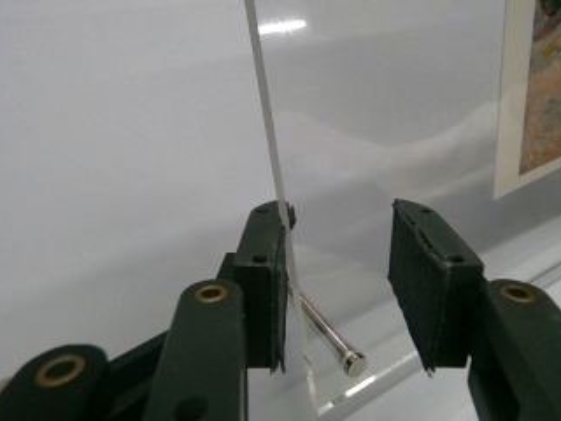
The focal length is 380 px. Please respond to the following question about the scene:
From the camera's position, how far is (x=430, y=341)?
79mm

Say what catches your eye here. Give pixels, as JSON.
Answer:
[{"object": "panel", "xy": [384, 132]}, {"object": "steel pin", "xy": [326, 334]}]

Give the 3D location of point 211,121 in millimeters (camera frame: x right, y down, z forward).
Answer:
(-41, -52, 228)

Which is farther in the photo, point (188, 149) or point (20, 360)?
point (188, 149)

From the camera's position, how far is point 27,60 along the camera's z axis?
0.246 meters

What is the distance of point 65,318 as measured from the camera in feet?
0.490

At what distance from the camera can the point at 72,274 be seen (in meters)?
0.161

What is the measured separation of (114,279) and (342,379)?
100 millimetres

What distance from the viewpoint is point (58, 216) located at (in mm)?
177

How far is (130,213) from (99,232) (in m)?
0.016

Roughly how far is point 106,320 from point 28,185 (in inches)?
3.30

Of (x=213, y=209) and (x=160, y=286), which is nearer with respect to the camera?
(x=160, y=286)

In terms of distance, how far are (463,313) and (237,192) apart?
139 mm

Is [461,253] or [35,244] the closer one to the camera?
[461,253]

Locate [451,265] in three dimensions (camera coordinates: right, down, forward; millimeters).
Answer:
(33, 11, 73)

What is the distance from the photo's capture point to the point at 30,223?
0.174m

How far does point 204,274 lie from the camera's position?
16.6cm

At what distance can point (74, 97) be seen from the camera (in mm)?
229
